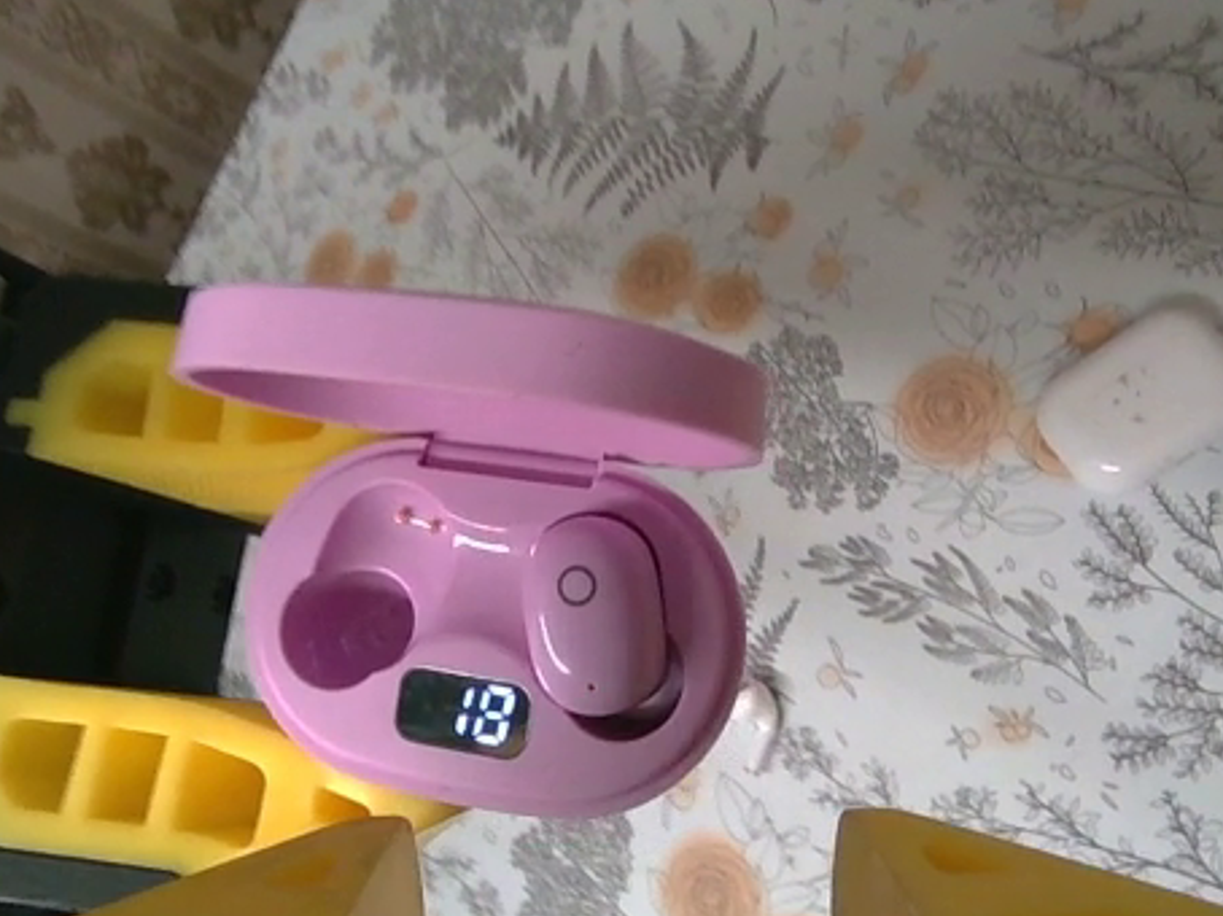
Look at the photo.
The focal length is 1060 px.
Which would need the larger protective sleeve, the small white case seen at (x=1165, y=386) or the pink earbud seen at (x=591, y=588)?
the small white case
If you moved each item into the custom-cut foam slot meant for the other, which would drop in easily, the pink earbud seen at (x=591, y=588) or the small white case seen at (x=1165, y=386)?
the pink earbud
